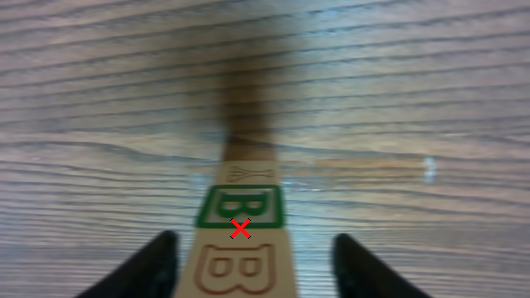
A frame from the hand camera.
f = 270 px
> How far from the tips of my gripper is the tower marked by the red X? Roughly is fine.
About 16 millimeters.
